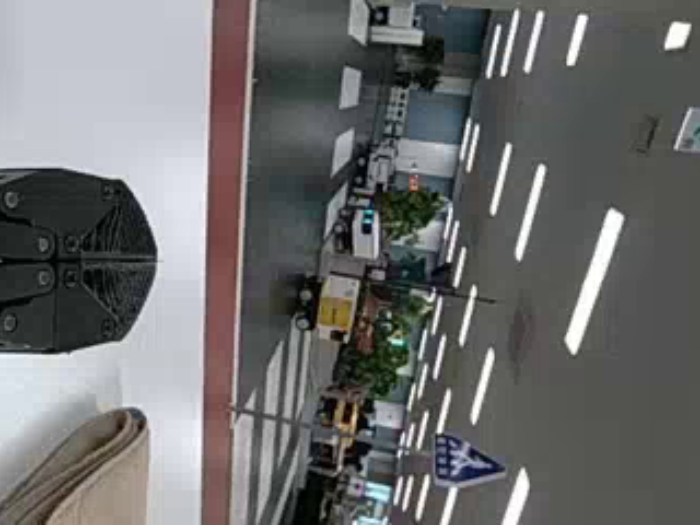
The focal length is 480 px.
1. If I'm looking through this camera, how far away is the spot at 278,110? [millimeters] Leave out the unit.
3672
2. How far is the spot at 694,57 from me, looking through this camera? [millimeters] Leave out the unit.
3183
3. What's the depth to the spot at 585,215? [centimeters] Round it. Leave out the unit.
455
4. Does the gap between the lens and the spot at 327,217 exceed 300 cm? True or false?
true
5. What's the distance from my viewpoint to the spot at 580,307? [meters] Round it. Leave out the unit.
4.21
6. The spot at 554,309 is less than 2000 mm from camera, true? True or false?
false
